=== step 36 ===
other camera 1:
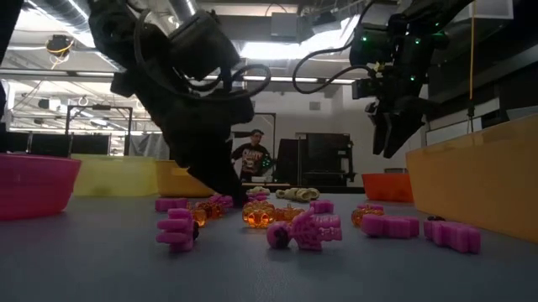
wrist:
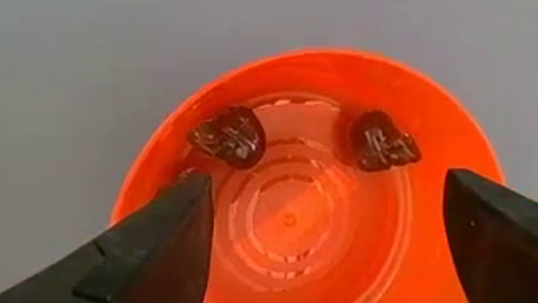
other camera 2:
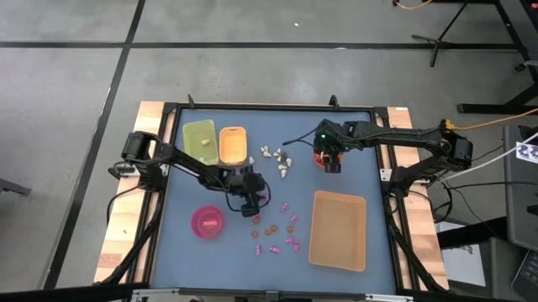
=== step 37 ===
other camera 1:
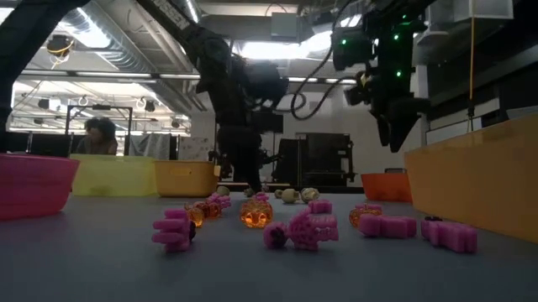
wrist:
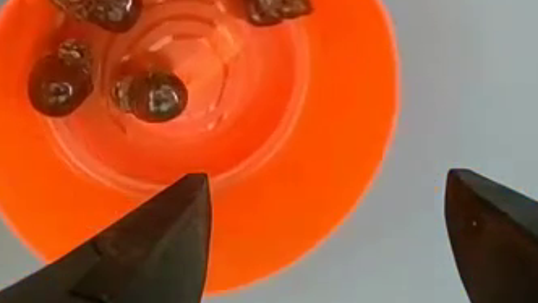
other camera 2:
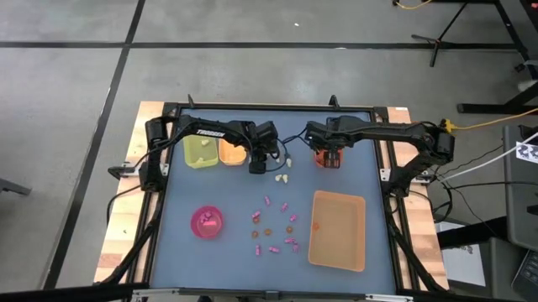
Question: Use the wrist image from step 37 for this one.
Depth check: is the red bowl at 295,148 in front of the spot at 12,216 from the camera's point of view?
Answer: no

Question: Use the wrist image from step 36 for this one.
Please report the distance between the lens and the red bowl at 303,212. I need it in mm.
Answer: 189

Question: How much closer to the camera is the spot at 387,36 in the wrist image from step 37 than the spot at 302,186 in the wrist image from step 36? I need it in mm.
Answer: 38

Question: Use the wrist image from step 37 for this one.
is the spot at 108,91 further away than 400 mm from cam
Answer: no

